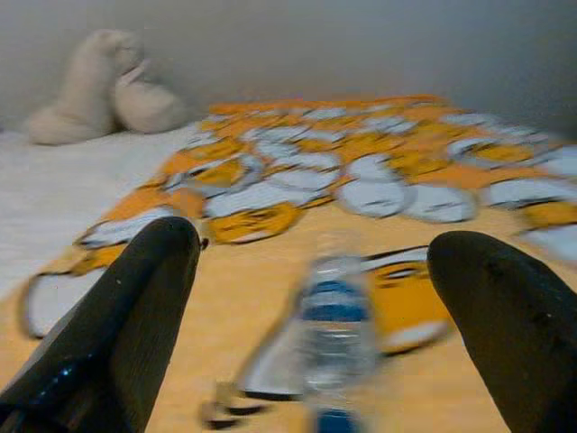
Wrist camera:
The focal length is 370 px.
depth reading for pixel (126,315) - 6.2 cm.
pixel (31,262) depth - 46.8 cm.
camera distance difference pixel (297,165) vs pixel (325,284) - 42.0 cm.
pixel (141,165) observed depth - 82.1 cm.
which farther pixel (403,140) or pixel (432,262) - Pixel (403,140).
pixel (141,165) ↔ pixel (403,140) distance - 58.2 cm.
